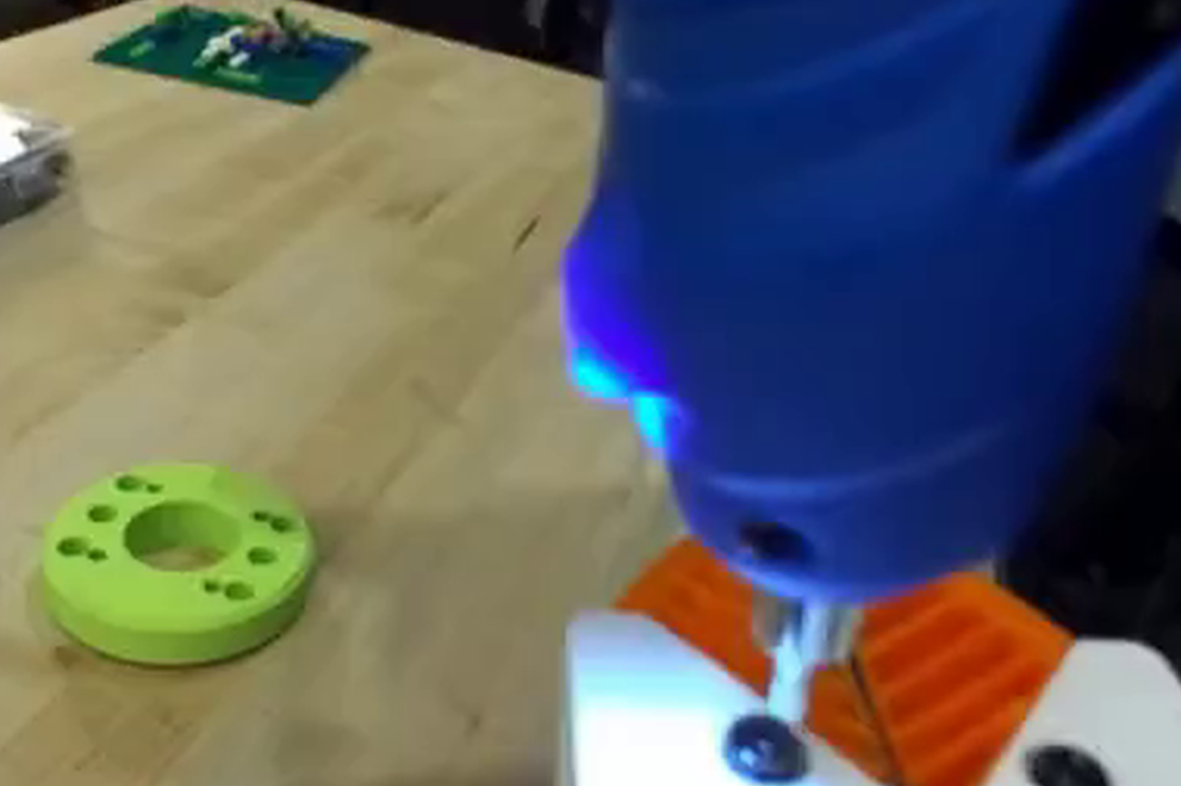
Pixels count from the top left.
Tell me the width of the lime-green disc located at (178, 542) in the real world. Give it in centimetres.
Around 8.6 centimetres
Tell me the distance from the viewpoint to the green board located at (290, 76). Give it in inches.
Around 33.3 inches
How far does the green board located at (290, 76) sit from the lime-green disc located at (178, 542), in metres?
Around 0.543 metres
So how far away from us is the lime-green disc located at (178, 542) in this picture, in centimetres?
Around 41.0 centimetres
